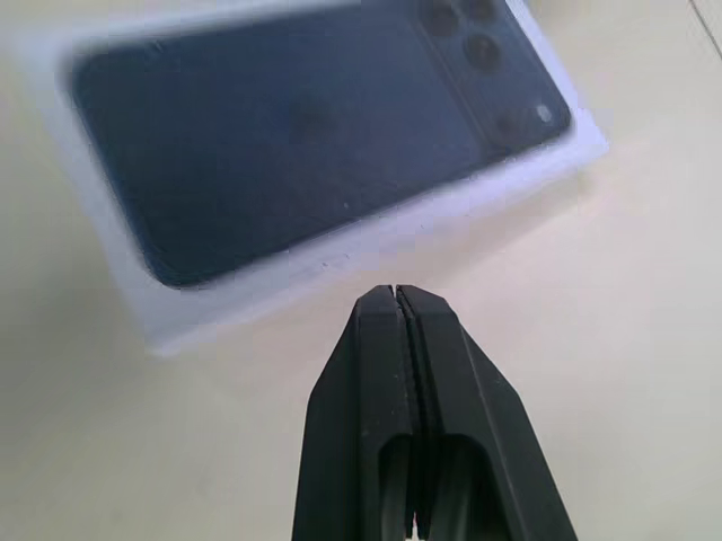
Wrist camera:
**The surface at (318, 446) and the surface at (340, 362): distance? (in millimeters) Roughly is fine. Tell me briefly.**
From the surface at (318, 446) to the surface at (340, 362) it is 15 millimeters.

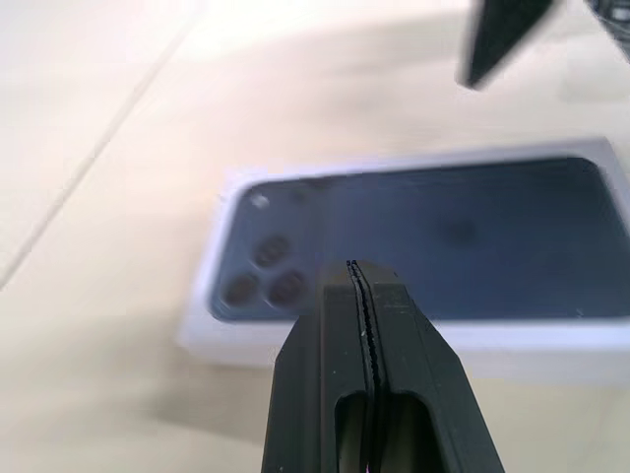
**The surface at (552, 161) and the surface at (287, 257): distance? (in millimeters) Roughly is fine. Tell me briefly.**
From the surface at (552, 161) to the surface at (287, 257) it is 98 millimeters.

